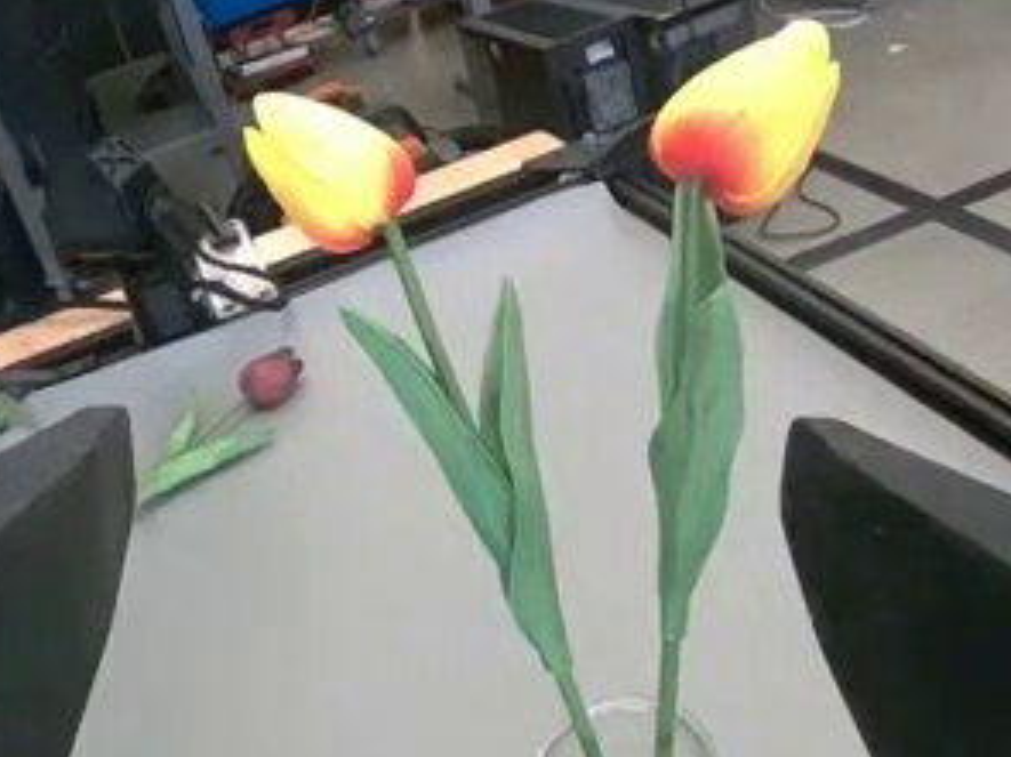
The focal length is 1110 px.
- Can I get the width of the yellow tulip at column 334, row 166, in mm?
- roughly 31 mm
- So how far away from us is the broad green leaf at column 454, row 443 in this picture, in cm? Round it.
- Looks like 29 cm.
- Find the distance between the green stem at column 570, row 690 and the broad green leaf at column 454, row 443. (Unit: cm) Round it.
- Just about 8 cm.
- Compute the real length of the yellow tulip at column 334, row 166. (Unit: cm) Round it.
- Estimated 5 cm.
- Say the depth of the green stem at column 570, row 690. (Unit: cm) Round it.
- I'd say 30 cm.
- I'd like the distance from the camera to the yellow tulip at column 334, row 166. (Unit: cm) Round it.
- I'd estimate 28 cm.
